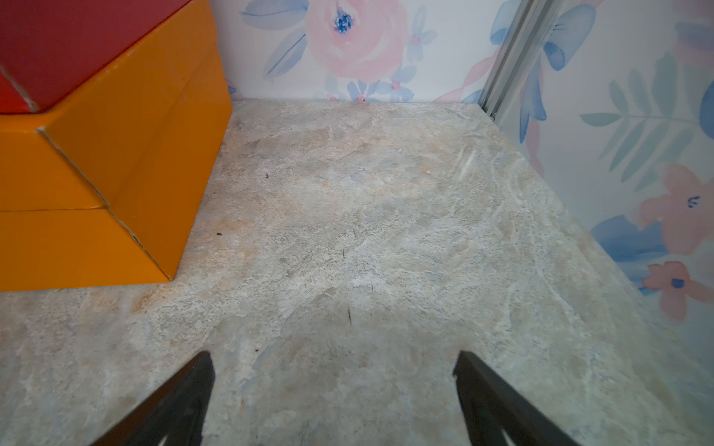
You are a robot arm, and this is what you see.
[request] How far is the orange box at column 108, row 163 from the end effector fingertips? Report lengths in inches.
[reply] It's 5.8 in.
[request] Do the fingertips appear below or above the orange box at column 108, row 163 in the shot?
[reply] In the shot, the fingertips are below the orange box at column 108, row 163.
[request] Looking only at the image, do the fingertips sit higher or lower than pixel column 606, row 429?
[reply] The fingertips are higher in the image.
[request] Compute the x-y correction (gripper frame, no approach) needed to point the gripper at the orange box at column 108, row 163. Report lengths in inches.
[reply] The gripper should go 4.7 in left and 2.2 in up.
